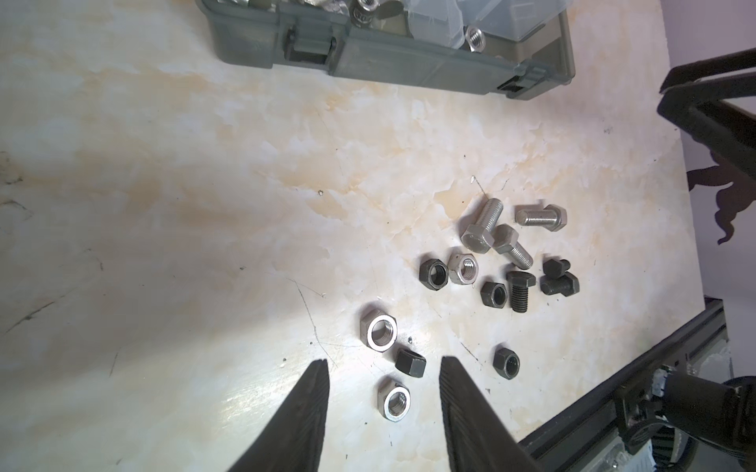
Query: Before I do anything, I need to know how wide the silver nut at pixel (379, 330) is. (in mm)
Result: 28 mm.
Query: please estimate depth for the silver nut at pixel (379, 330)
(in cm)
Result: 18.6 cm.
